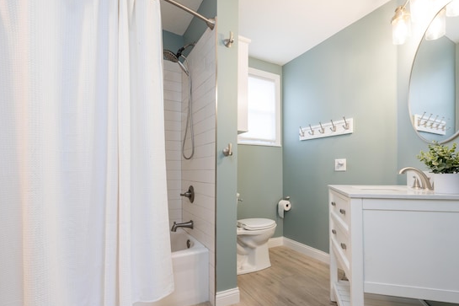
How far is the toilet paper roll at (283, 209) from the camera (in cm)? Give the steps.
Edges: (282, 199), (282, 218)
Actual size ≈ 23.7 cm
Size in pixels = 218 - 199 = 19 px
Focal length ≈ 210 px
Depth = focal length * actual size / size in pixels = 210 * 23.7 / 19 = 261.9 cm
